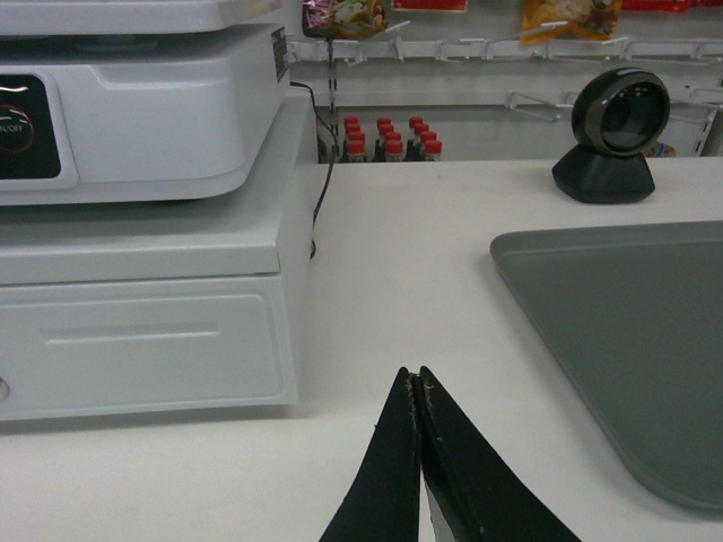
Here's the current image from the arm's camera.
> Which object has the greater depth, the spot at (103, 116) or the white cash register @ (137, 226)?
the white cash register @ (137, 226)
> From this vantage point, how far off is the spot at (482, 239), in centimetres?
around 44.5 centimetres
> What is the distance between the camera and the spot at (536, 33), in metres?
around 1.013 metres
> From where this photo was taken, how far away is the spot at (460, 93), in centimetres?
around 110.5 centimetres
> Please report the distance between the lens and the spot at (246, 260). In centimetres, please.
around 19.4 centimetres
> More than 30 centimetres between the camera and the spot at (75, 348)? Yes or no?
no
